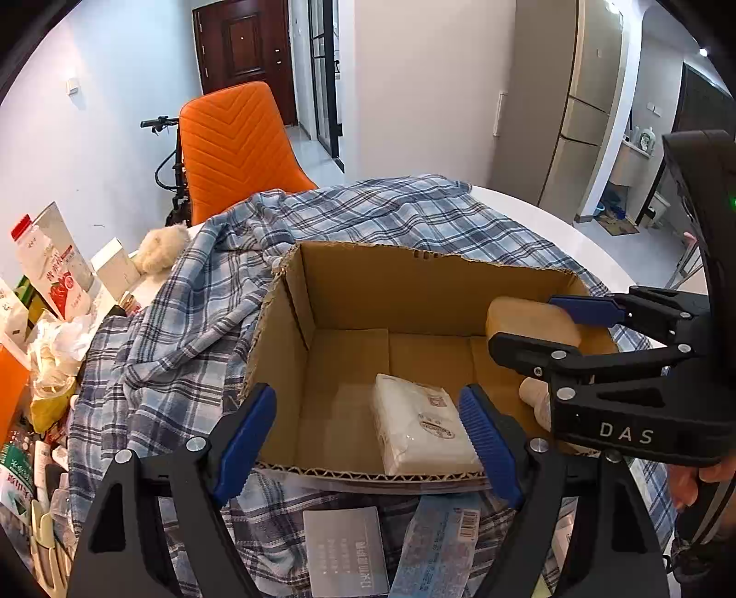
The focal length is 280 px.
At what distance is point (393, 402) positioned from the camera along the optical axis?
15.7 cm

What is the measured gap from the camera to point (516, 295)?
0.19 meters

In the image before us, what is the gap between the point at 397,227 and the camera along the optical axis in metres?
0.34

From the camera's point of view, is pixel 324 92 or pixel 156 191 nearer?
pixel 156 191

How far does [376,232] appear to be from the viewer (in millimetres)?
330

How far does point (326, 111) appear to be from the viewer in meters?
2.04

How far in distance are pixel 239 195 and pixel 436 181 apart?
80.7 cm

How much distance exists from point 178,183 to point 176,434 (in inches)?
58.24

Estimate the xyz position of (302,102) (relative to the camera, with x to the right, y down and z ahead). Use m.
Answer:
(-0.813, -2.582, 2.733)

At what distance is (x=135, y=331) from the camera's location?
22.7 cm

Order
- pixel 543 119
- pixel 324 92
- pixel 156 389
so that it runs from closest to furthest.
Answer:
pixel 156 389 < pixel 543 119 < pixel 324 92

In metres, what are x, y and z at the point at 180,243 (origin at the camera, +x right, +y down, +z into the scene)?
(-0.239, -0.086, 0.295)

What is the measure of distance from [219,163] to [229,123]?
156 mm

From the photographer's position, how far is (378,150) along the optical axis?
4.529 feet

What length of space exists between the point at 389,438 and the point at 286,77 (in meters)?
4.15

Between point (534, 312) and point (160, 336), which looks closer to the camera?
point (534, 312)

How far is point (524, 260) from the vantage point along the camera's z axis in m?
0.32
